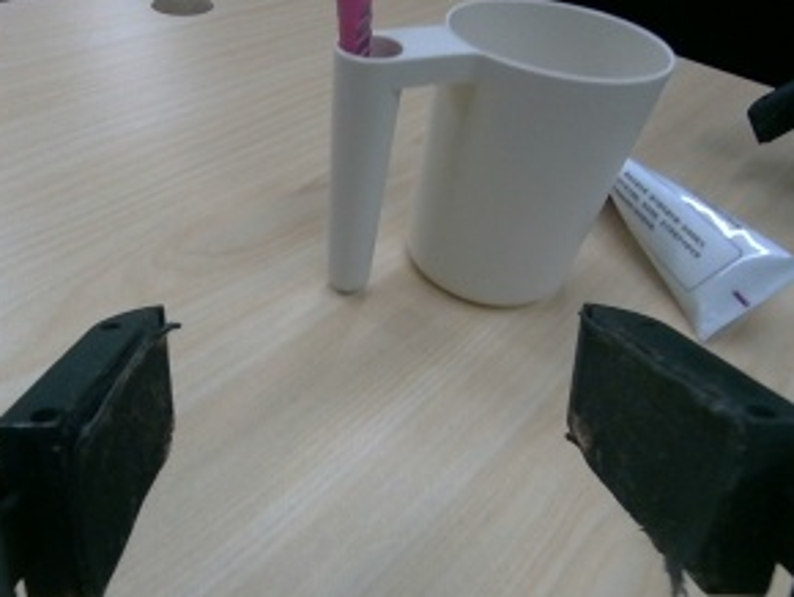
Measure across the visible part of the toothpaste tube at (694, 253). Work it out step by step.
True span ≈ 3.9 cm
Edge pixels: (671, 294), (719, 211)
Span in the image = sqrt((719 - 671)^2 + (294 - 211)^2) = 96 px
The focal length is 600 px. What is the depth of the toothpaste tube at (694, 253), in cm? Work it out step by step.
Depth = focal length * true span / span in the image = 600 * 3.9 / 96 = 24.4 cm
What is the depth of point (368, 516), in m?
0.175
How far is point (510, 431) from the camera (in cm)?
20.0
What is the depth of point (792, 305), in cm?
25.6
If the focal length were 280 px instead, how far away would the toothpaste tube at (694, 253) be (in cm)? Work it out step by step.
Depth = focal length * true span / span in the image = 280 * 3.9 / 96 = 11.4 cm
